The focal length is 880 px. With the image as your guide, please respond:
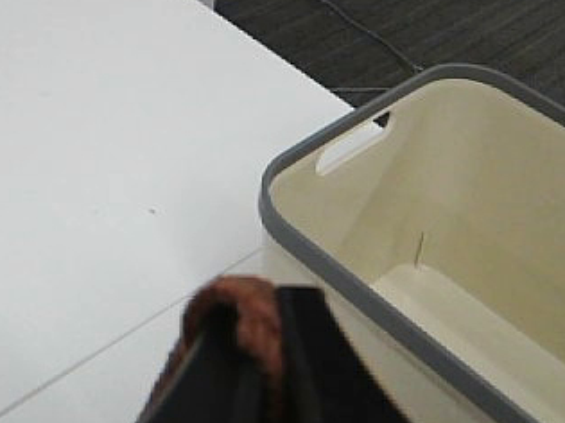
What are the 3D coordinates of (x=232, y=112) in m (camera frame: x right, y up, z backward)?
(-0.055, 0.108, -0.956)

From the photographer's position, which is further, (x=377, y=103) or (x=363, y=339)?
(x=377, y=103)

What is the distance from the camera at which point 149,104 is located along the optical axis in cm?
94.6

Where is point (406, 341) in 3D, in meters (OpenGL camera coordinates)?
(0.068, -0.071, -0.501)

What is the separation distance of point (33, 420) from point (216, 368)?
61.3 centimetres

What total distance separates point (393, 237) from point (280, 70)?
324 millimetres

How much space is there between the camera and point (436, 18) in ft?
8.369

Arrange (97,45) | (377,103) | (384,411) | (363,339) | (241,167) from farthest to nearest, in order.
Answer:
(97,45) → (241,167) → (377,103) → (363,339) → (384,411)

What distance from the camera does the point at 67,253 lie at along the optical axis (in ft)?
2.572

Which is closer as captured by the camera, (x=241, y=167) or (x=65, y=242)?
(x=65, y=242)

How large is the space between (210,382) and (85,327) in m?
0.661

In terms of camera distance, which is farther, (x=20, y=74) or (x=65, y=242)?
(x=20, y=74)

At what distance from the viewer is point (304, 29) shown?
2.449 m

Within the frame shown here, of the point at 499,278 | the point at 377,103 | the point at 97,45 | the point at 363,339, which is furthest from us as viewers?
the point at 97,45

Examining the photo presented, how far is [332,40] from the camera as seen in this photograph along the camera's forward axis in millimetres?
2424

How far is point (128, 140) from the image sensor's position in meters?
0.900

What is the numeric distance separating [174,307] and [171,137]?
0.222 m

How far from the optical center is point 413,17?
254.8cm

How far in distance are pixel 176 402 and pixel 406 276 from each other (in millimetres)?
725

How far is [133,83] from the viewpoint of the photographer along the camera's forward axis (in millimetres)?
972

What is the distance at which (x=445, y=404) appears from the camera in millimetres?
507

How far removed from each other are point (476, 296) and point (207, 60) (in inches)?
16.70

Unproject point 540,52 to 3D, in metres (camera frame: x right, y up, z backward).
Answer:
(0.725, 0.446, -2.475)
